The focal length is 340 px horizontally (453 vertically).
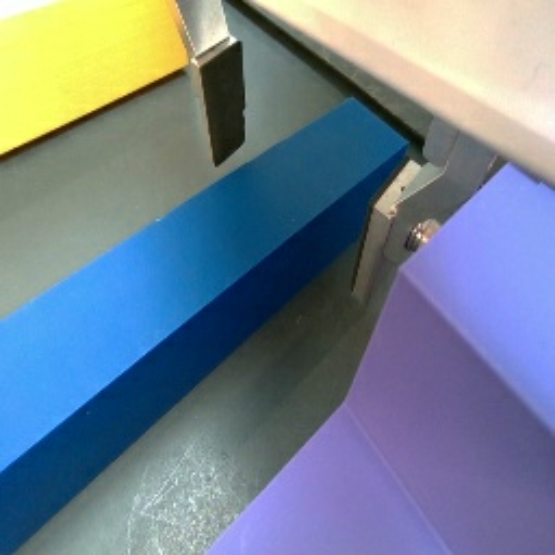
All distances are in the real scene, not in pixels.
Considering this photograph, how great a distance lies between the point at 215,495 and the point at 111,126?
0.18m

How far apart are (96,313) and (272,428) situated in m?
0.07

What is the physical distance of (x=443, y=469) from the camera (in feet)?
0.17

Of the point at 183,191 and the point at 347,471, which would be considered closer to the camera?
the point at 347,471

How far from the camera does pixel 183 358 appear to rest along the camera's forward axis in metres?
0.12

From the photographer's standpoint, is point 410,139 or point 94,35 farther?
point 410,139

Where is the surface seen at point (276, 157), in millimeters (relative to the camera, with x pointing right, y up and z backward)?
(2, 41, -154)

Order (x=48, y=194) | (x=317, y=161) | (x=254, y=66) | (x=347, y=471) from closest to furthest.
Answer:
(x=347, y=471), (x=317, y=161), (x=48, y=194), (x=254, y=66)

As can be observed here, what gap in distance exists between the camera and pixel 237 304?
0.13 metres

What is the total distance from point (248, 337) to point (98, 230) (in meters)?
0.09

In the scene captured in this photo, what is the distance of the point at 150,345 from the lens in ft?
0.35

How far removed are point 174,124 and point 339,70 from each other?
0.403 feet

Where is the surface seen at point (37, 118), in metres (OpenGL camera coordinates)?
(-0.137, 0.070, -0.197)

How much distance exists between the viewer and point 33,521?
10.9 centimetres

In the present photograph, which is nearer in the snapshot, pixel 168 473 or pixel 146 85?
pixel 168 473

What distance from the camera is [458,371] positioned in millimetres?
43

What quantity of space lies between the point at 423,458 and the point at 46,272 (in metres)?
0.17

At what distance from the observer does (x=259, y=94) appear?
0.24m

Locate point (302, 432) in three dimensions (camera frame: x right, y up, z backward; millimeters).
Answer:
(12, -46, -134)

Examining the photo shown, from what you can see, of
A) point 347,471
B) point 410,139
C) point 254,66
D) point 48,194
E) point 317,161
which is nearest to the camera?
point 347,471

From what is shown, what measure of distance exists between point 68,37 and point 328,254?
17.1cm

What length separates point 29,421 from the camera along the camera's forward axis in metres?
0.09

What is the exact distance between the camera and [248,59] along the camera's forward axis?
266 millimetres
